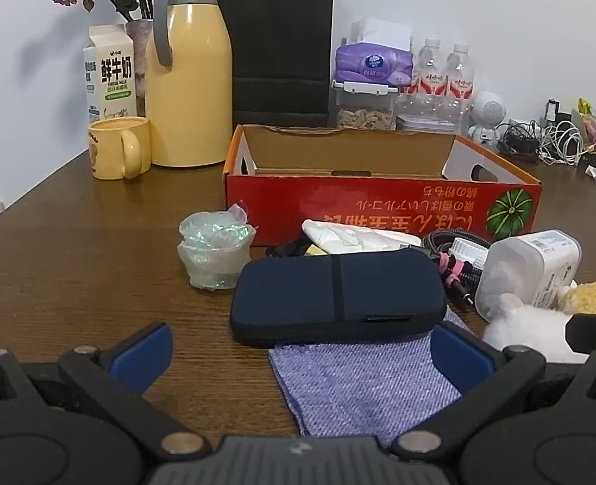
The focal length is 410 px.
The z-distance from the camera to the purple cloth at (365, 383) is 23 cm.
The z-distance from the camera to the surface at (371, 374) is 24 cm.
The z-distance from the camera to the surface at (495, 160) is 47 cm.
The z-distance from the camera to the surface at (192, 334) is 27 cm.
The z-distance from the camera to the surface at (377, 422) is 20 cm.
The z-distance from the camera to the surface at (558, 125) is 79 cm.
